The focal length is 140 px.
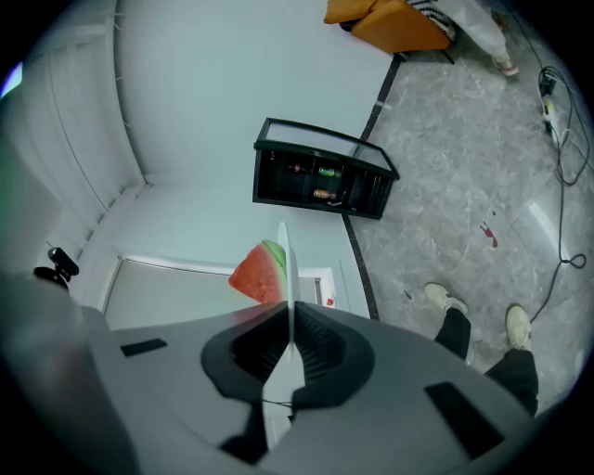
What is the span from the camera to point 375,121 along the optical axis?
101.6cm

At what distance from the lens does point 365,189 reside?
3.369 feet

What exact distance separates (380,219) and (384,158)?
506 millimetres

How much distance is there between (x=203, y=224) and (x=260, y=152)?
2.855ft

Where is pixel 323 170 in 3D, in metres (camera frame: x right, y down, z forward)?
(0.202, -0.499, 0.990)

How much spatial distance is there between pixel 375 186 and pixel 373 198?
105 millimetres

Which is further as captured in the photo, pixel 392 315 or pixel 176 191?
pixel 176 191

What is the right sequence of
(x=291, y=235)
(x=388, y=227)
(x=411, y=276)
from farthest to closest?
(x=291, y=235)
(x=388, y=227)
(x=411, y=276)

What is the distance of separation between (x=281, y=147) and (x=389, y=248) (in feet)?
3.386

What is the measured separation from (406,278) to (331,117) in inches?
56.98

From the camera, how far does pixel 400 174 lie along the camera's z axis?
0.854 meters

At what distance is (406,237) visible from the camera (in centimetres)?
82.4

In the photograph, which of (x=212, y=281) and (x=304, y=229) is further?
(x=304, y=229)

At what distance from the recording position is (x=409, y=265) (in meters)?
0.776

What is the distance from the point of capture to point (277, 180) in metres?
1.074

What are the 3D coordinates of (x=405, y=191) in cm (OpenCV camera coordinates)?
(77.2, -32.0, 82.9)

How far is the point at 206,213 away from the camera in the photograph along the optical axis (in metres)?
1.245

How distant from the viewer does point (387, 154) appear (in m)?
0.959

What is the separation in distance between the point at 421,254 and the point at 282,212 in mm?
1215

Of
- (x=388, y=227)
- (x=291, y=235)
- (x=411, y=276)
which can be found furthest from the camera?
(x=291, y=235)

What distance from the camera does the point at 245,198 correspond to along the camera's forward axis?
1437 mm

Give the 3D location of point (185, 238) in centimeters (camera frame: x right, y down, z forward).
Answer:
(-99.7, 2.2, 106.6)

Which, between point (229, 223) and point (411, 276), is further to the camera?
point (229, 223)
